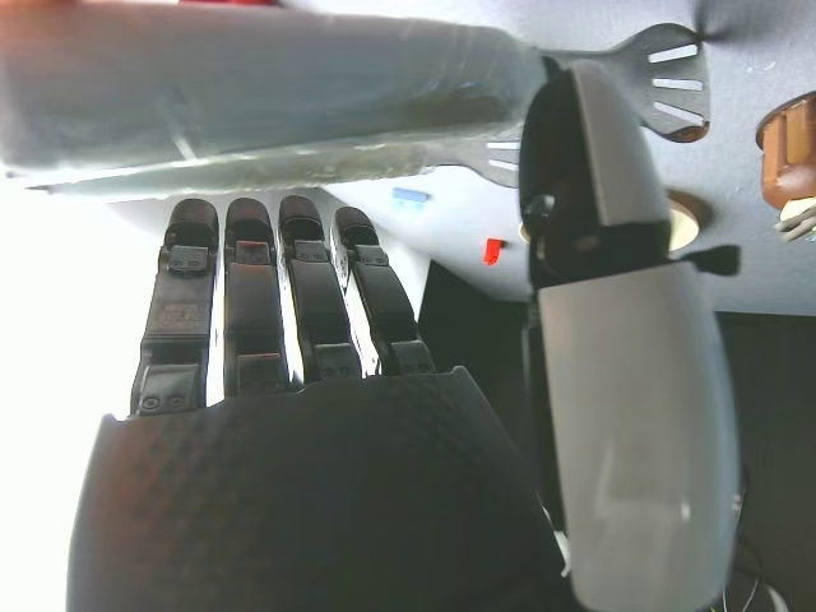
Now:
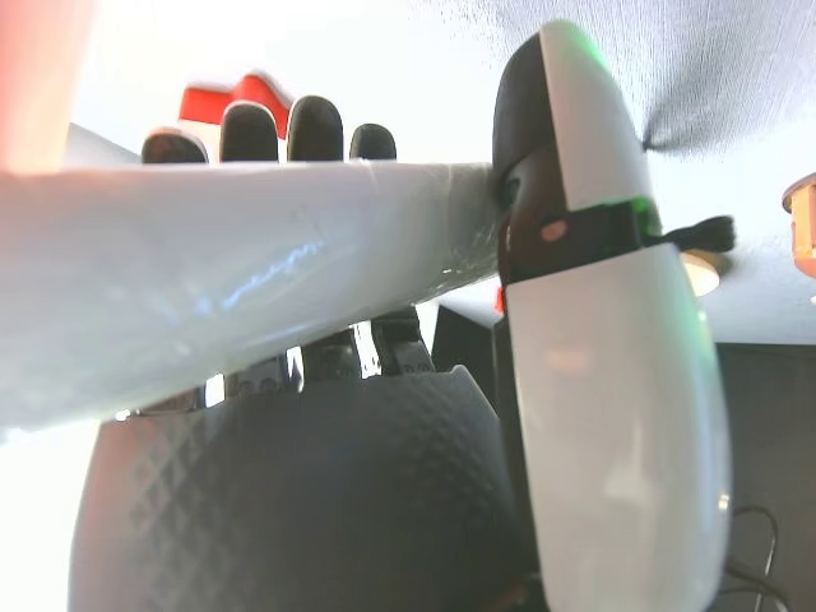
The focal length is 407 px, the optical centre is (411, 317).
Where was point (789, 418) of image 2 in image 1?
[765, 385]
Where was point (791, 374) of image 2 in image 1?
[770, 343]
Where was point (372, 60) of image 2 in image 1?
out of view
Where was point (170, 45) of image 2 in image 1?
out of view
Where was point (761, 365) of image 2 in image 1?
[743, 333]
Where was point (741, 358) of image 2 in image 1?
[724, 326]
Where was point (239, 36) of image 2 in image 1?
out of view
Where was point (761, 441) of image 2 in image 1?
[736, 406]
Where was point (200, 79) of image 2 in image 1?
out of view
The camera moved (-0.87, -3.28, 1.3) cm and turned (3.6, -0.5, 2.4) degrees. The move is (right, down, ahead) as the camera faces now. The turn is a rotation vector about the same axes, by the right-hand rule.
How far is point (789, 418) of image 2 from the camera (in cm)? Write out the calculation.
Match in image 1: (765, 385)
Lens distortion: too large to triangulate
Estimated depth ≈ 59.6 cm
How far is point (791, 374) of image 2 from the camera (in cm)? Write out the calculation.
Match in image 1: (770, 343)
Lens distortion: too large to triangulate
Estimated depth ≈ 60.4 cm
